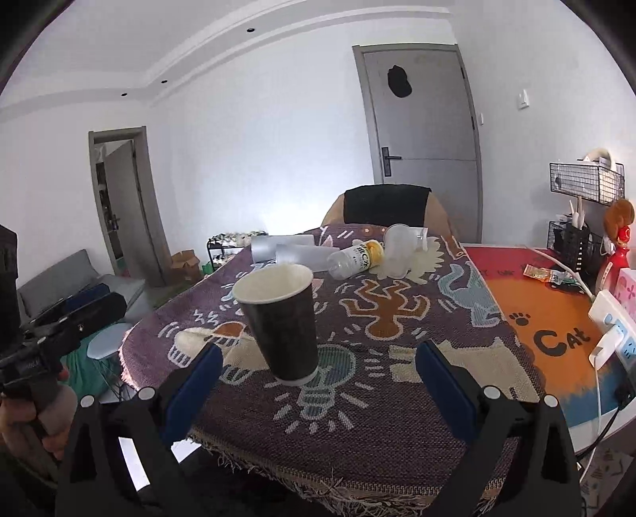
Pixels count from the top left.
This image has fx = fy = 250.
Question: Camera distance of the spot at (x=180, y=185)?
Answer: Roughly 236.7 cm from the viewpoint.

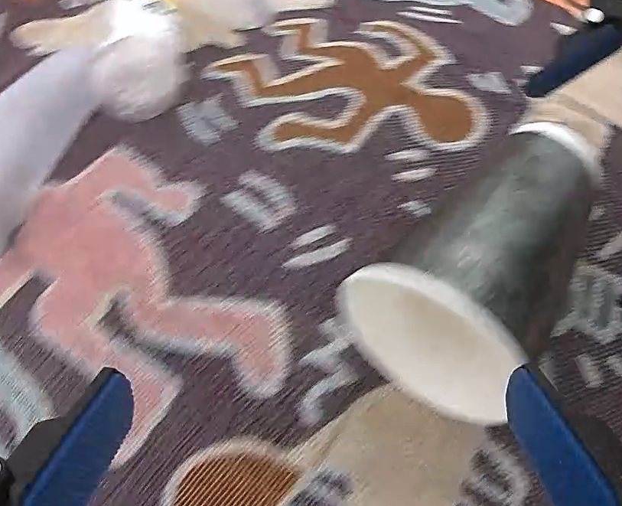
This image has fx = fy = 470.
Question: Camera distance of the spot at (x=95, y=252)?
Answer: Roughly 26.1 cm from the viewpoint.

